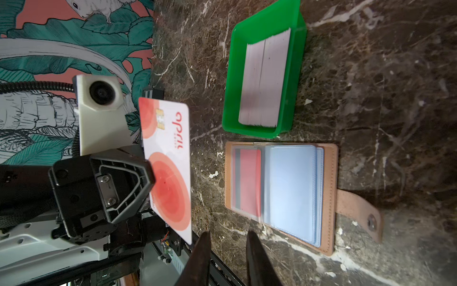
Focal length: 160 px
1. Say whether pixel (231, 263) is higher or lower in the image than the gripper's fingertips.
lower
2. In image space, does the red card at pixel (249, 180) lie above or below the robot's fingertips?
above
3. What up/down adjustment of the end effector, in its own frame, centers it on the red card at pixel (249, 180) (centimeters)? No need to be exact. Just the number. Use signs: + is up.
-5
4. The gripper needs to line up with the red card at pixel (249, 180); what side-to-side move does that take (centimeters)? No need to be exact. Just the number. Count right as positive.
3
